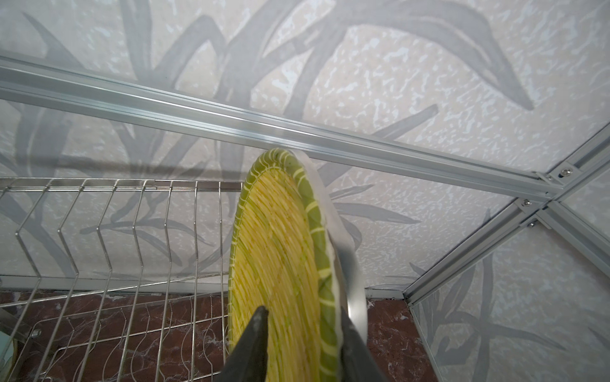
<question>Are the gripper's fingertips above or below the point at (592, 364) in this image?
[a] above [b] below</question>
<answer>[a] above</answer>
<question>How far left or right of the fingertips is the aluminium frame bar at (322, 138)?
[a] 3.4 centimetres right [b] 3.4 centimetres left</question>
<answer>[a] 3.4 centimetres right</answer>
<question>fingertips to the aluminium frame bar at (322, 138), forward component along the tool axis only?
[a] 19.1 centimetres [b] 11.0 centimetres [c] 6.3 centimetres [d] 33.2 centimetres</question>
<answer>[a] 19.1 centimetres</answer>
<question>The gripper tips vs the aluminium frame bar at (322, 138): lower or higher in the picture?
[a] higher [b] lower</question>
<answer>[b] lower</answer>
